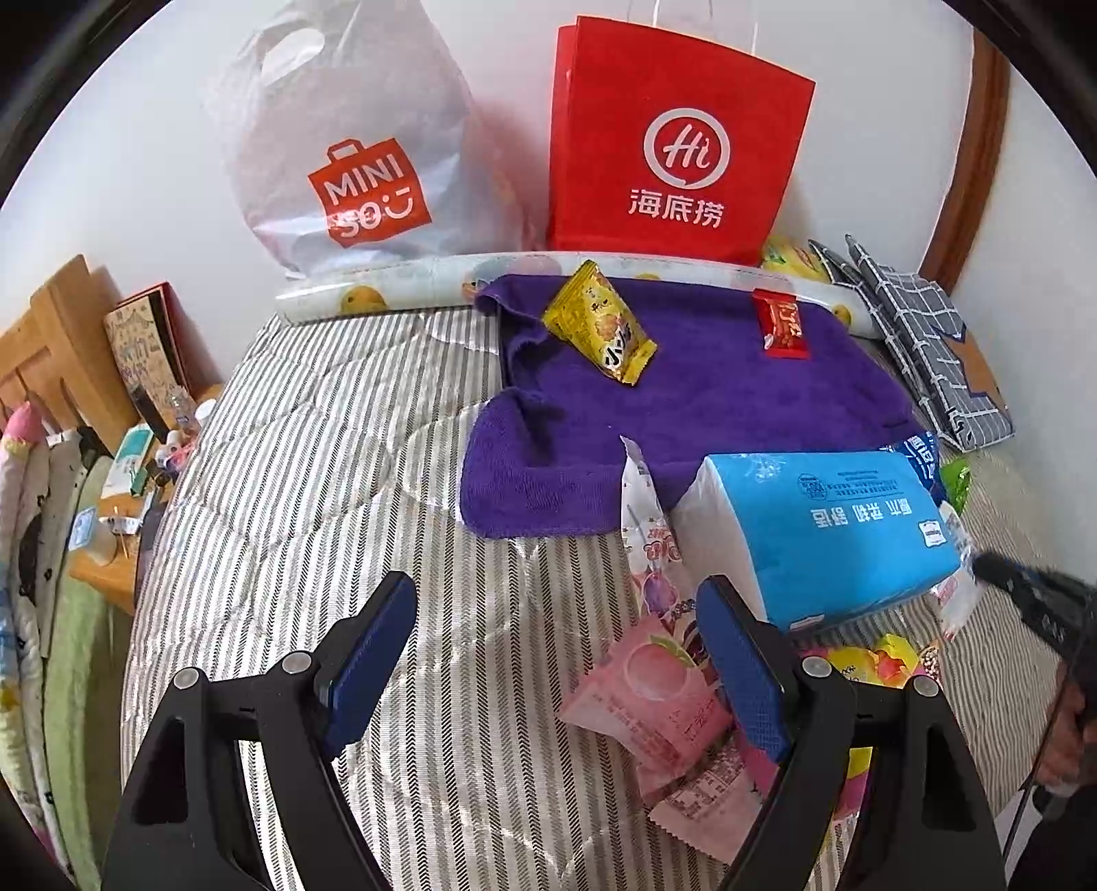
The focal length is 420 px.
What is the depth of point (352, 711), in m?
0.067
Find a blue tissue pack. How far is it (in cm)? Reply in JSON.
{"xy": [830, 528], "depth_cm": 15.5}
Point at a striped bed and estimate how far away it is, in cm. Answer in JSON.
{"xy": [330, 480], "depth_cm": 22.4}
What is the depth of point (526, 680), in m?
0.167
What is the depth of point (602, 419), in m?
0.264
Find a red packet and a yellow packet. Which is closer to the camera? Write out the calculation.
Red packet: pixel (782, 324), depth ≈ 33.4 cm
Yellow packet: pixel (600, 326), depth ≈ 27.5 cm
Depths: 27.5 < 33.4
Answer: yellow packet
